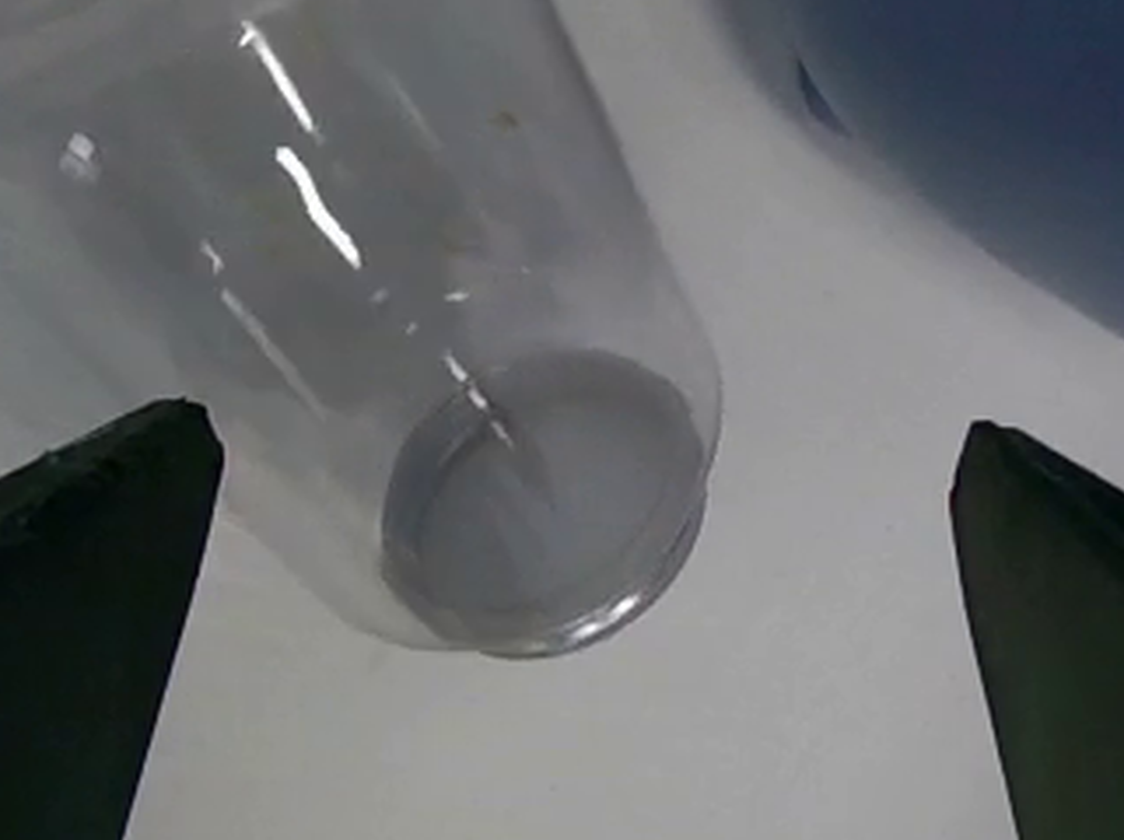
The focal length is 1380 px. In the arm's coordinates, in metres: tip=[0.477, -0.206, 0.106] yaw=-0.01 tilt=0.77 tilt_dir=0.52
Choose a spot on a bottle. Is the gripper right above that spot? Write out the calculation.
Bottle: pixel (302, 183)
Where the gripper would land: (247, 190)
Gap right in the image ~ 0.008 m
Gap up in the image ~ -0.002 m
Image right, in the arm's axes = (cos(yaw), sin(yaw)) = (cos(-0.01), sin(-0.01)) = (1.000, -0.010)
Image up, in the arm's axes = (-sin(yaw), cos(yaw)) = (0.010, 1.000)
Move = gap right * image right + gap up * image up = 0.008 * (1.000, -0.010) + (-0.002) * (0.010, 1.000) = (0.008, -0.002) m
Target = tip + move = (0.477, -0.206) + (0.008, -0.002) = (0.485, -0.208) m
Length of the move = sqrt(0.008**2 + (-0.002)**2) = 0.008 m
Lined up (within 0.02 m)? 0.008 < 0.02, so yes
